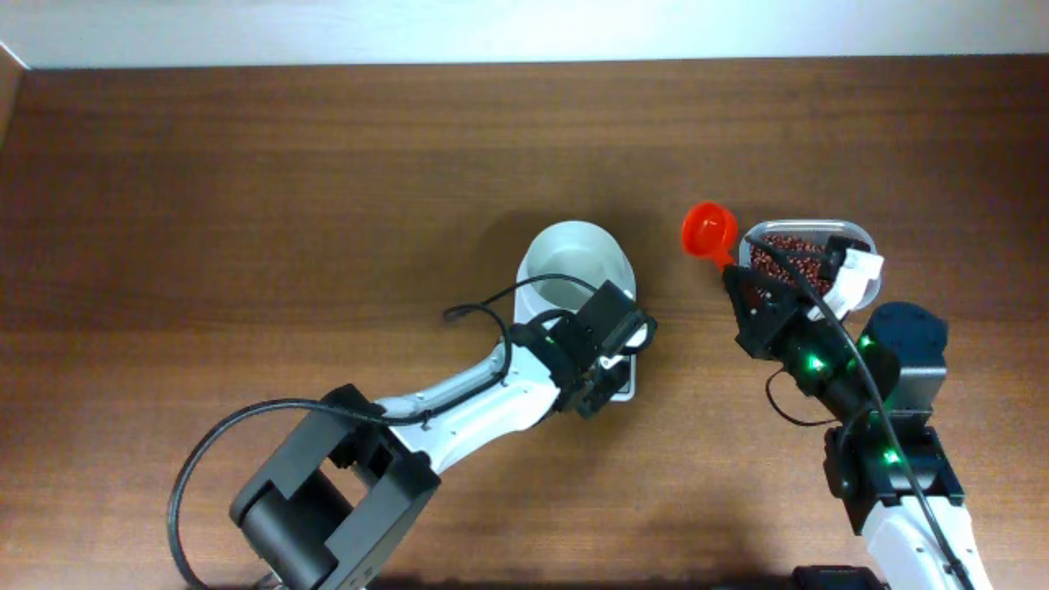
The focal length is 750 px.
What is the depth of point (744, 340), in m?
0.682
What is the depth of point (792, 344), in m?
0.670
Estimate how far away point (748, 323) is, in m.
0.711
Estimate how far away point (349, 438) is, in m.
0.502
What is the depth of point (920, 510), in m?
0.542
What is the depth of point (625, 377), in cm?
80.4
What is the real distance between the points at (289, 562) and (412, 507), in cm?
9.0
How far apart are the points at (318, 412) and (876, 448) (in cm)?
42.3
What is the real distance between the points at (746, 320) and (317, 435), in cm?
42.5
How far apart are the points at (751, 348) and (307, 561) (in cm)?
41.5
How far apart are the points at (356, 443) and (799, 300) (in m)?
0.423
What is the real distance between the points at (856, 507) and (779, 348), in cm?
15.4
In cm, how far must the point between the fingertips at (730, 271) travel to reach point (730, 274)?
0.6
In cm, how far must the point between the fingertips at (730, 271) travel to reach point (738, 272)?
1.3
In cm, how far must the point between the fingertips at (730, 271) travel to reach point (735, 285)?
2.0
